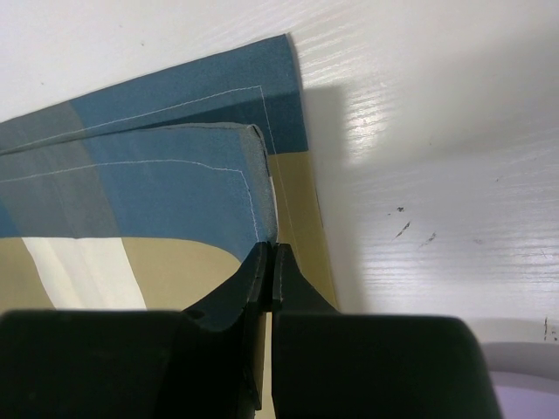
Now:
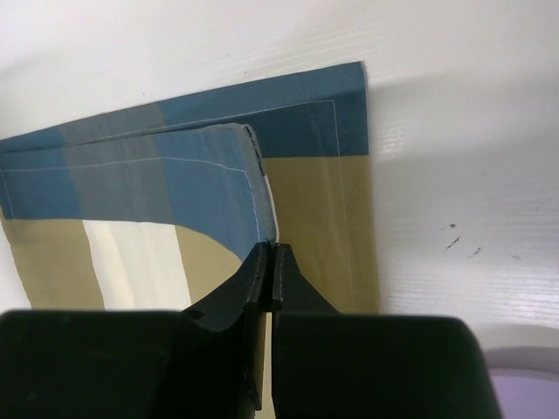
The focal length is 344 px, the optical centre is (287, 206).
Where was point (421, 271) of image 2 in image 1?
[372, 264]
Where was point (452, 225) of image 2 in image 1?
[400, 209]
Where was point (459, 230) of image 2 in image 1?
[408, 214]
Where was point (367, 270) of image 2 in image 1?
[313, 267]
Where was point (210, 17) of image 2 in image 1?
out of view
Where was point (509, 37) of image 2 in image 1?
out of view
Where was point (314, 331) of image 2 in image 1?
on the gripper
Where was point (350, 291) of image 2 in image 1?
hidden
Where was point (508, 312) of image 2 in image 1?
[474, 304]
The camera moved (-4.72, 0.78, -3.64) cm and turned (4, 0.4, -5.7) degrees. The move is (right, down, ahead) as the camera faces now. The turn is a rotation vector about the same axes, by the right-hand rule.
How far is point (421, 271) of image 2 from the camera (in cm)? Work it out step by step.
Same point in image 1: (372, 264)
Lens distortion: small
Corrected for the turn = (372, 264) rotated by (-4, -0.4, 5.7) degrees = (363, 297)
Shift in x = 363 - 421 = -58 px
Pixels from centre = 363 - 287 = 76 px
Depth = (focal length * move right - pixels from centre * move ahead) / shift = (344 * (-4.72) - 76 * (-3.64)) / (-58) = (-1623.68 - (-276.64)) / (-58) = -1347.04 / (-58) = 23.2 cm
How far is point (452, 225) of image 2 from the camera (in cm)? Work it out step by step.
Same point in image 1: (400, 209)
Lens distortion: small
Corrected for the turn = (400, 209) rotated by (-4, -0.4, 5.7) degrees = (396, 244)
Shift in x = 396 - 452 = -56 px
Pixels from centre = 396 - 287 = 109 px
Depth = (focal length * move right - pixels from centre * move ahead) / shift = (344 * (-4.72) - 109 * (-3.64)) / (-56) = (-1623.68 - (-396.76)) / (-56) = -1226.92 / (-56) = 21.9 cm
